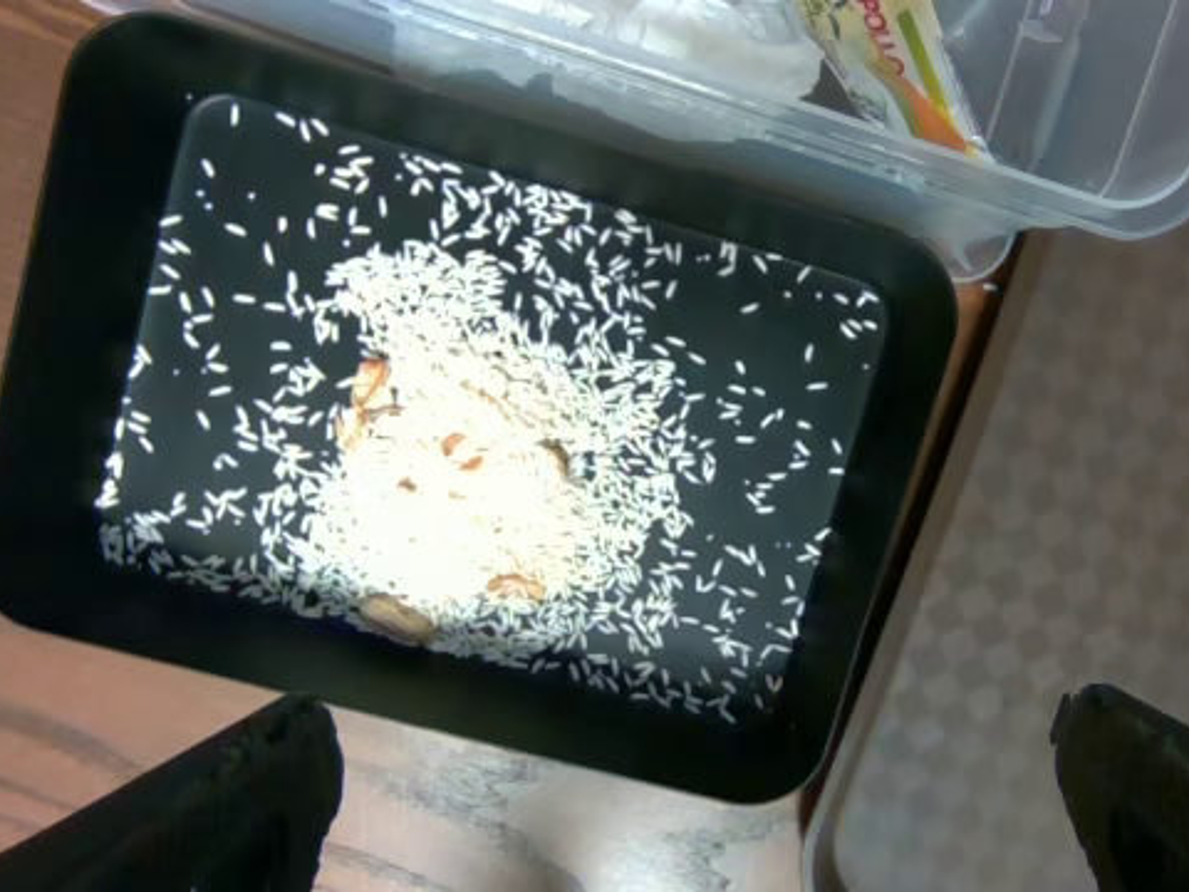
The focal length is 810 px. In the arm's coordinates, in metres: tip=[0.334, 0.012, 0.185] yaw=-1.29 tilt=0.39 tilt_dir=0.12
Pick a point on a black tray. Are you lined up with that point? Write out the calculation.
Black tray: at (154, 63)
Going straight down, the gripper lands at: (652, 502)
Error right in the image ≈ -0.154 m
Error up in the image ≈ 0.137 m
Image right, in the arm's axes = (cos(yaw), sin(yaw)) = (cos(-1.29), sin(-1.29)) = (0.277, -0.961)
Image up, in the arm's axes = (-sin(yaw), cos(yaw)) = (0.961, 0.277)
Move = error right × image right + error up × image up = -0.154 × (0.277, -0.961) + 0.137 × (0.961, 0.277) = (0.089, 0.186) m
New position = tip + move = (0.334, 0.012) + (0.089, 0.186) = (0.423, 0.198) m
Length of the move = √(0.089² + 0.186²) = 0.206 m
Lined up (within 0.02 m)? 0.206 ≥ 0.02, so no
